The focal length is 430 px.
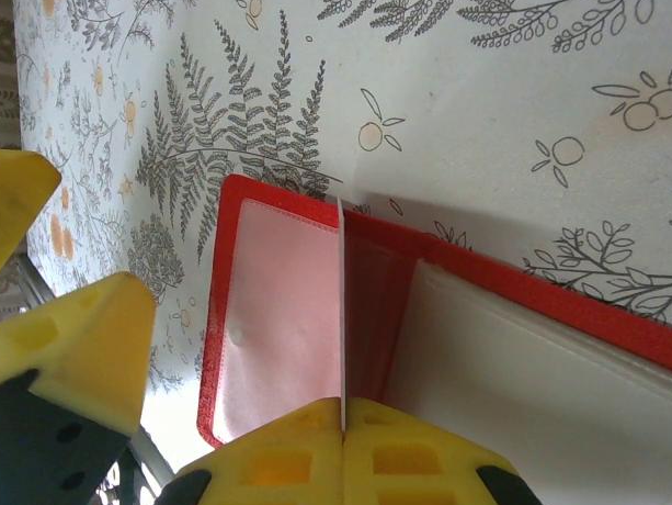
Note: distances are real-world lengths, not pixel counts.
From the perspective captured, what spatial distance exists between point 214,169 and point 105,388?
0.339 feet

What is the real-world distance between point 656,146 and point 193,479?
0.093m

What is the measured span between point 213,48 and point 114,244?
0.539 ft

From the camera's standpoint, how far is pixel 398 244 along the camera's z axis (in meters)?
0.111

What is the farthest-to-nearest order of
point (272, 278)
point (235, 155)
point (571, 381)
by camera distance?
1. point (235, 155)
2. point (272, 278)
3. point (571, 381)

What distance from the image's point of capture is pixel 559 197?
86 mm

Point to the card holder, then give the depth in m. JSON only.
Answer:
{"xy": [274, 312], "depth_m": 0.147}

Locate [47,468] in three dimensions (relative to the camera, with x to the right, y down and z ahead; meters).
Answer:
(-0.068, 0.051, 0.099)

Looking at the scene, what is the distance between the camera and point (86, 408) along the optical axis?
0.100 meters

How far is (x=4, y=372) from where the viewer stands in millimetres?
91

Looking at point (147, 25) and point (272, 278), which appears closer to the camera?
point (272, 278)

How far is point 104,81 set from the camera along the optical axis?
0.267 meters

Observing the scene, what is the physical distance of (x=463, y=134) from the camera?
0.100 meters

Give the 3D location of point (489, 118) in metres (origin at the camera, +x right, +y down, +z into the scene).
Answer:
(0.034, -0.030, 0.095)

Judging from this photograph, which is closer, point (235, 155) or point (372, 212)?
point (372, 212)

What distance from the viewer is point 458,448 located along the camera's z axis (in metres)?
0.068

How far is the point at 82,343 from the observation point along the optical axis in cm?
9.9
